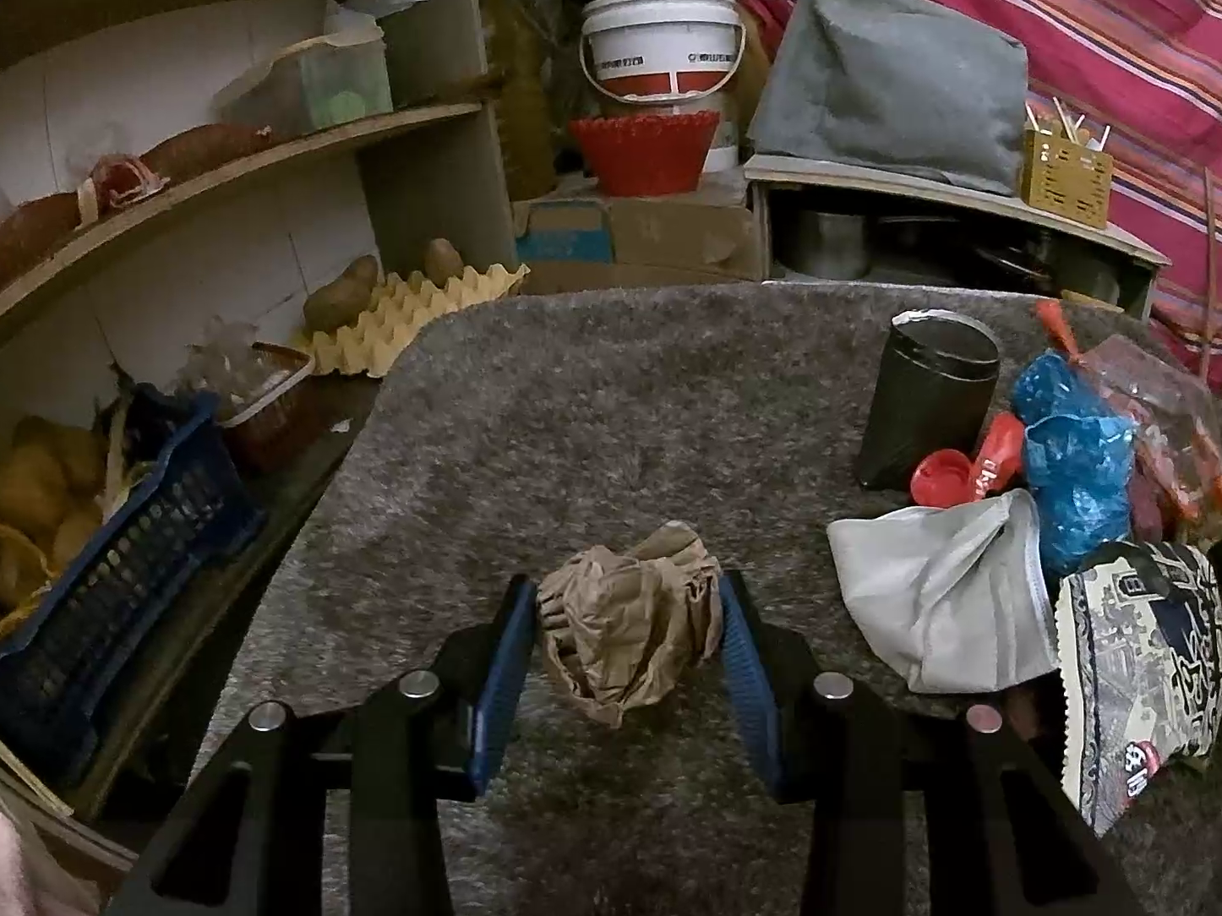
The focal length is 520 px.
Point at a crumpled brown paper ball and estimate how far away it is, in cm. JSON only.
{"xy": [625, 629], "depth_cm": 10.8}
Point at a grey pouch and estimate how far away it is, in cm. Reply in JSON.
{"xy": [946, 586], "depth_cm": 15.1}
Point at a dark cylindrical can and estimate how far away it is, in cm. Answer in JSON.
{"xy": [928, 401], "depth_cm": 19.5}
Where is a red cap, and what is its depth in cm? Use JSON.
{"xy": [946, 480], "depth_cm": 20.4}
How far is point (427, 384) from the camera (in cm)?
34.5
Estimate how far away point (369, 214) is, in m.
0.732
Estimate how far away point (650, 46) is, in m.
0.695
